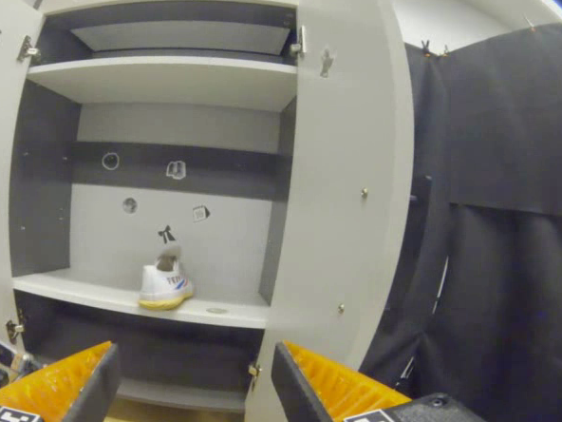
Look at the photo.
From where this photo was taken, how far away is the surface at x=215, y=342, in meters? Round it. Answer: 0.67 meters.
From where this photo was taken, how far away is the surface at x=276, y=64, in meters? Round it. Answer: 0.43 meters.
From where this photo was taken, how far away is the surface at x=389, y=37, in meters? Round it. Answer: 0.18 meters.
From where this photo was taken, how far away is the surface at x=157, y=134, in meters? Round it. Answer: 0.65 meters.
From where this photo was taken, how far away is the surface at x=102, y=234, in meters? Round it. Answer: 0.65 meters.
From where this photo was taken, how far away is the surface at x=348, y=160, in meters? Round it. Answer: 0.26 meters.
